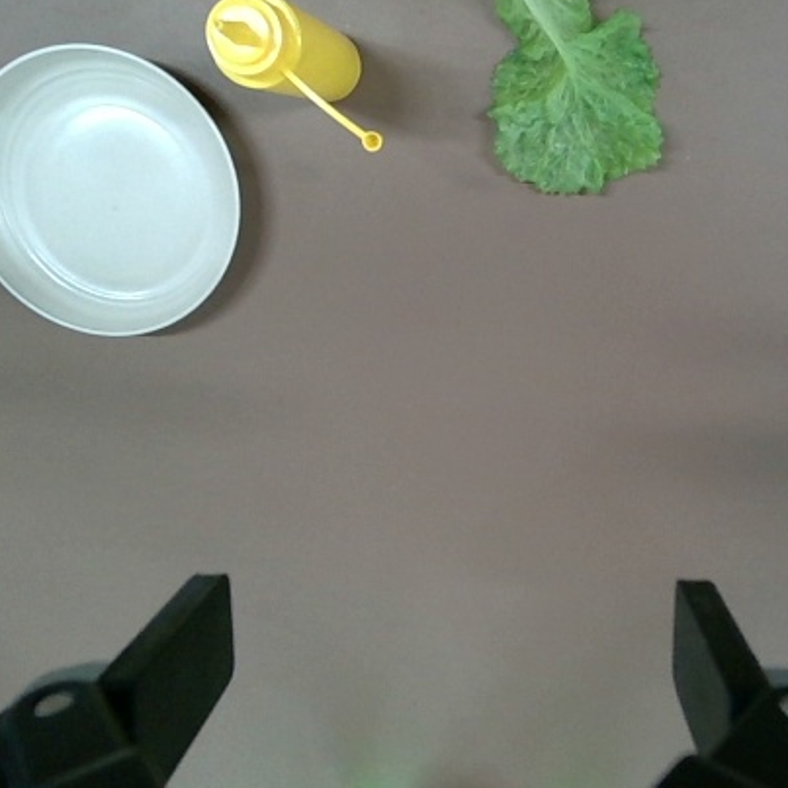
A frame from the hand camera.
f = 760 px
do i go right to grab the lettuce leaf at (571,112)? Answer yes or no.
Yes.
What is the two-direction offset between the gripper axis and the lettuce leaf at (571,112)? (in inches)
Right 2.2 inches, up 6.2 inches.
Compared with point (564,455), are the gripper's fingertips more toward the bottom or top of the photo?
Bottom.
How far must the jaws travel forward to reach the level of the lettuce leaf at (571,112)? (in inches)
13.7 inches.
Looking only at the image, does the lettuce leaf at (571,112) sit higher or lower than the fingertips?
Higher.
